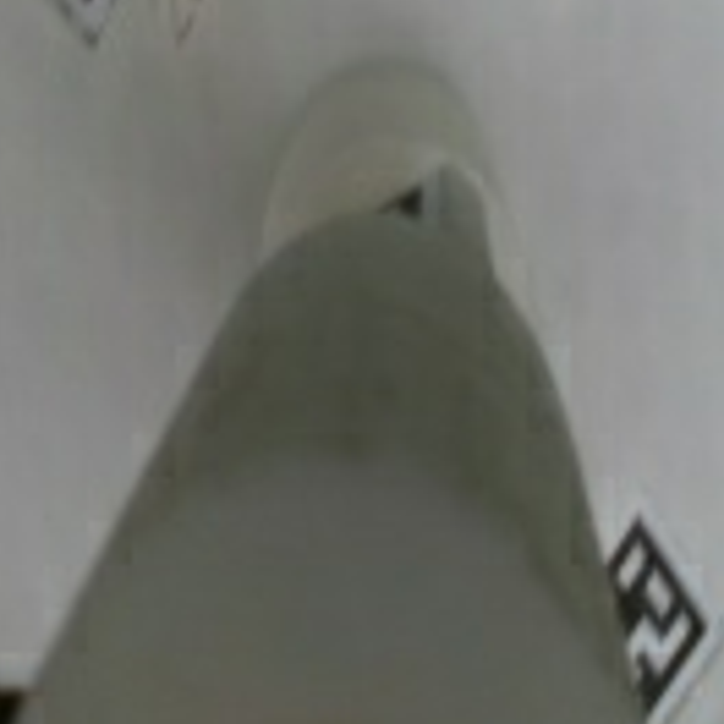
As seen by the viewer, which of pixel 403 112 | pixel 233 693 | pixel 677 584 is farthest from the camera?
pixel 677 584

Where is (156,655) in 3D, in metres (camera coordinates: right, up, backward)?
(-0.012, -0.010, -0.053)

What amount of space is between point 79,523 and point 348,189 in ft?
0.22

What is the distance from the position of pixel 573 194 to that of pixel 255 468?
0.347 feet

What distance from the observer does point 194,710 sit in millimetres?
53

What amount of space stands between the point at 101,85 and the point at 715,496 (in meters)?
0.12

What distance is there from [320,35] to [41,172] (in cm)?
4.8

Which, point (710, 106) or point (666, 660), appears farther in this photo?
point (666, 660)

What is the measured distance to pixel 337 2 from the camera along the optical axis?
0.453ft

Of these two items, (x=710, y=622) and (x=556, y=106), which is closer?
(x=556, y=106)

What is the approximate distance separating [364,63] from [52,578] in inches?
3.04

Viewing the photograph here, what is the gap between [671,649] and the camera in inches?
6.53

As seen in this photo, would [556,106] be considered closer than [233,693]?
No

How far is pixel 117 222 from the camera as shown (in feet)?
0.48

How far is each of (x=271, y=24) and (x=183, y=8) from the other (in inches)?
0.54

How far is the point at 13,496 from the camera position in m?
0.16

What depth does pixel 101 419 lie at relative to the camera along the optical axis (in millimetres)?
154

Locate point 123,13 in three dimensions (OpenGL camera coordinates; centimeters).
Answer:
(-3.8, 3.1, -13.8)

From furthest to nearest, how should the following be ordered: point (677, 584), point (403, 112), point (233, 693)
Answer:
1. point (677, 584)
2. point (403, 112)
3. point (233, 693)

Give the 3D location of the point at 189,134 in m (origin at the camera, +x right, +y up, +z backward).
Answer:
(-0.028, 0.021, -0.143)

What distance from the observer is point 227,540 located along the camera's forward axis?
5.1 cm

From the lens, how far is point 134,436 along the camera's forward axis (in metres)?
0.15

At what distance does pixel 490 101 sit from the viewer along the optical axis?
0.465 ft
